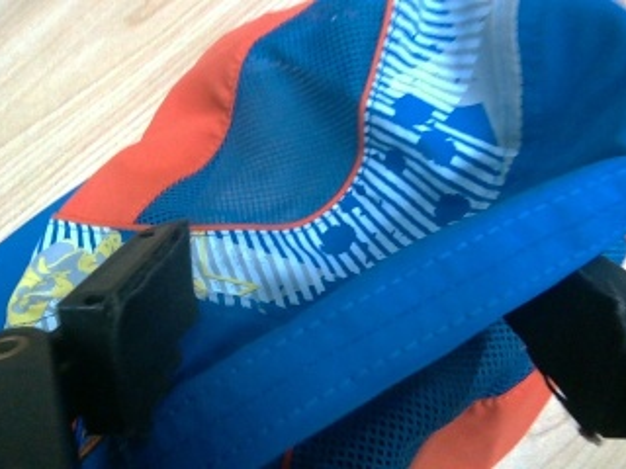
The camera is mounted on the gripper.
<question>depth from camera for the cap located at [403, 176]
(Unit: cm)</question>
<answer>Its depth is about 11.4 cm.</answer>
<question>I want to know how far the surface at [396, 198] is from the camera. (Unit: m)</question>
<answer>The depth is 0.112 m.</answer>
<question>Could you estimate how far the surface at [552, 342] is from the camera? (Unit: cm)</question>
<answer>It's roughly 7.9 cm from the lens.</answer>
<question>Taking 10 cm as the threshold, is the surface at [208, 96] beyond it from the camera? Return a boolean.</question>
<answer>True</answer>
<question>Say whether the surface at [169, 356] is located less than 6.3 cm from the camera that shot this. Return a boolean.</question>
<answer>False</answer>
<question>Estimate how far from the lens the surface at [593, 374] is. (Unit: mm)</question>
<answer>Around 70 mm.</answer>
